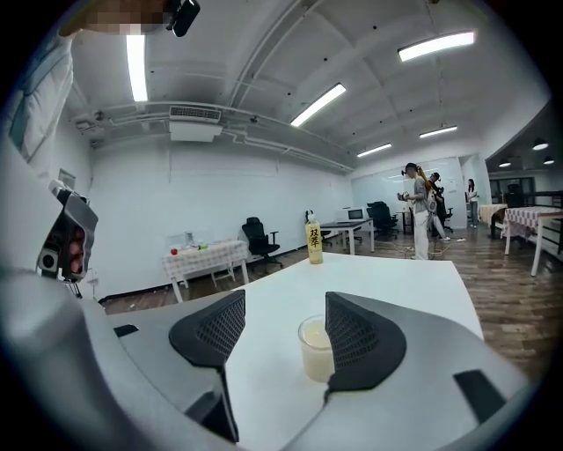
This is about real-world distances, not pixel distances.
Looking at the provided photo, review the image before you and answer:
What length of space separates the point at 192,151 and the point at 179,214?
1.316 m

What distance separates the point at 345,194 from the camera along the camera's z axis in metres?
5.370

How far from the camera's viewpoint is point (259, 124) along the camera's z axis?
2700 mm

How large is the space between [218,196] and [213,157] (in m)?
0.880

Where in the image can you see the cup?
(314, 349)

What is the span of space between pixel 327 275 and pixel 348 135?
5.112m

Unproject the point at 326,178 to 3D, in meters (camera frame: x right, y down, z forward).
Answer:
(1.659, -1.818, 4.622)

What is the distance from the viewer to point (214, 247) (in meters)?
1.534

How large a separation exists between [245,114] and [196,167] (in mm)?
1542

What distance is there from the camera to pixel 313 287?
0.374 m

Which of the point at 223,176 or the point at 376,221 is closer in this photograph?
the point at 223,176

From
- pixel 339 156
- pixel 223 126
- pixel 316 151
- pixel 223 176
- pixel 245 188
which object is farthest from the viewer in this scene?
pixel 339 156

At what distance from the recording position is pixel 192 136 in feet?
6.319

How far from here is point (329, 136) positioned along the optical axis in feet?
12.304

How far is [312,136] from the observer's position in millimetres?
3637

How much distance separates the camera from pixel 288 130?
326.5cm

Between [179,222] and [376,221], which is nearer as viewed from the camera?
[179,222]

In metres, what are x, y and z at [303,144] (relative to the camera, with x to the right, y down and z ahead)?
(0.652, -2.594, 3.710)
